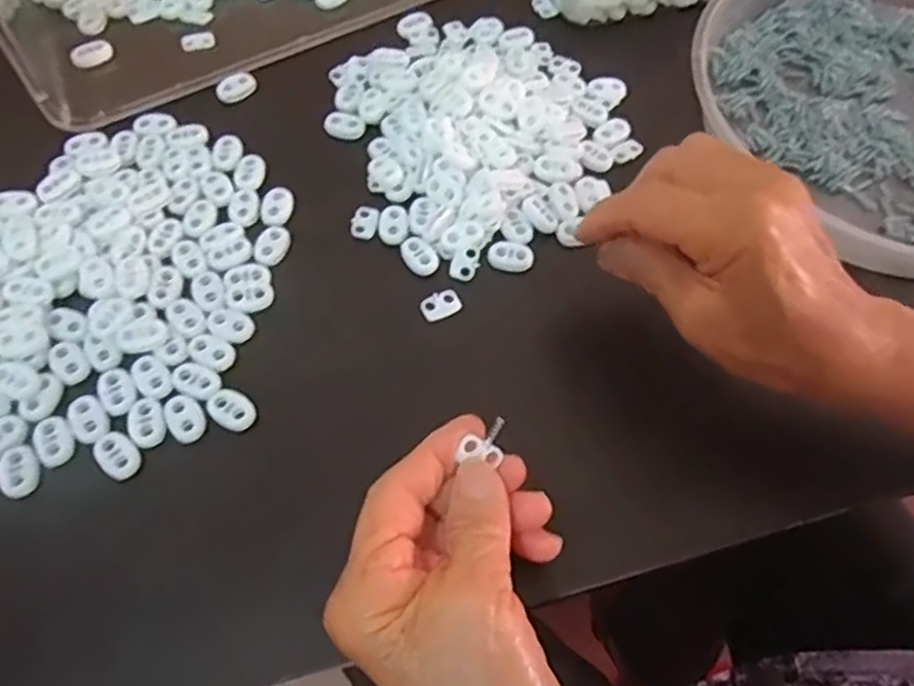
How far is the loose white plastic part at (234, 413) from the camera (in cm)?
31.9
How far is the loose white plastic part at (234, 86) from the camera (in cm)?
41.3
